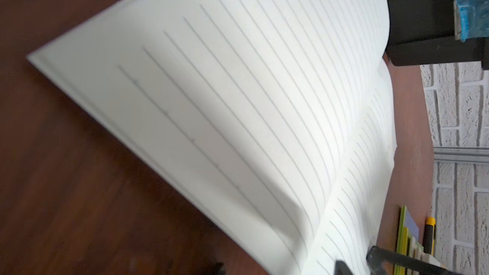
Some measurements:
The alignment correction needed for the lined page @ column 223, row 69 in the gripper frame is 2.1 cm to the left and 6.5 cm up.
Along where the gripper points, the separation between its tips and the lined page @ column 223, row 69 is 2.7 cm.
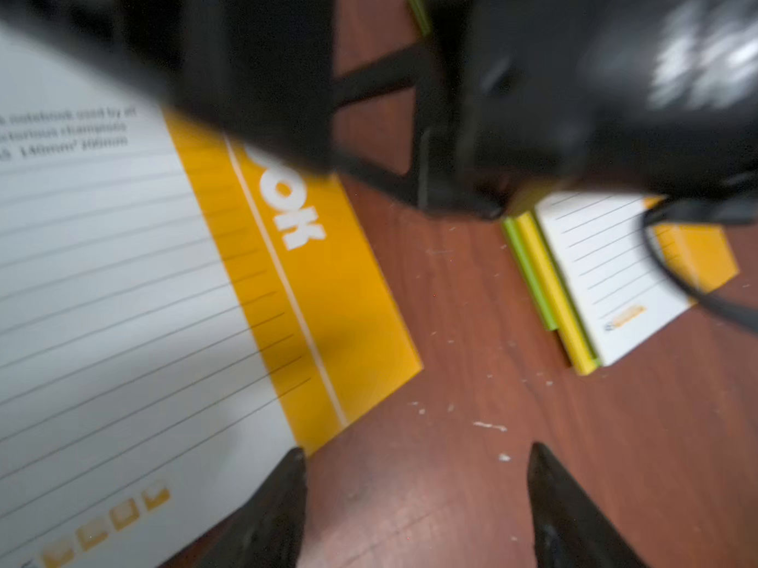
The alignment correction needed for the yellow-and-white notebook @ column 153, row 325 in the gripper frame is 9.2 cm to the left and 0.9 cm up.
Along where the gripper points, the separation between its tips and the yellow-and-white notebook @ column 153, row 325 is 4.0 cm.
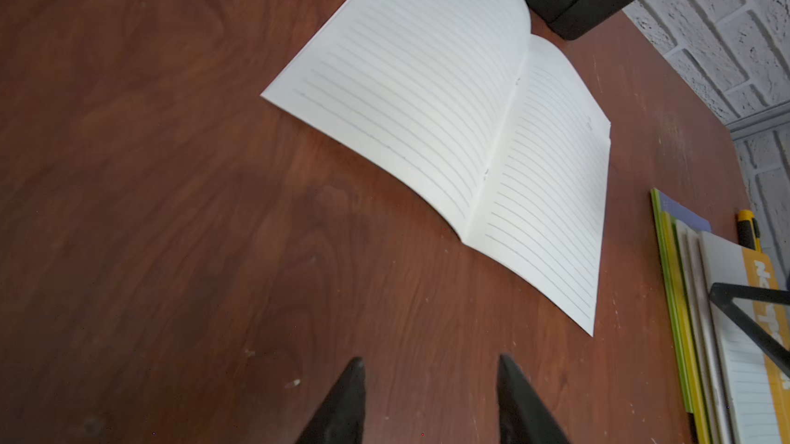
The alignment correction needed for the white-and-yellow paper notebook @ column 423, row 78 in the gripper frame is 0.7 cm to the left and 5.5 cm up.
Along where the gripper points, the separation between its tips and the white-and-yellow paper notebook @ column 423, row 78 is 16.4 cm.
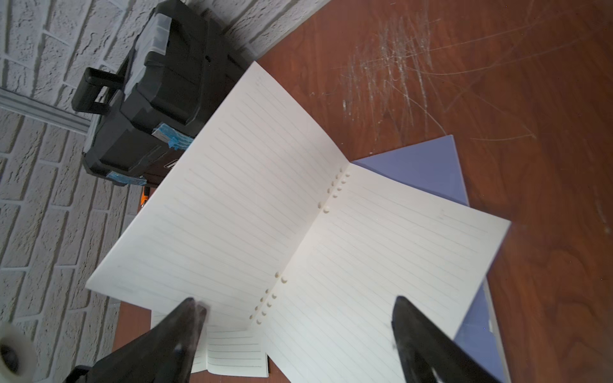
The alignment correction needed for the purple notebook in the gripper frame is 12.8 cm to the right and 0.9 cm up.
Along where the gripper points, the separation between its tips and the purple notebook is 14.6 cm.
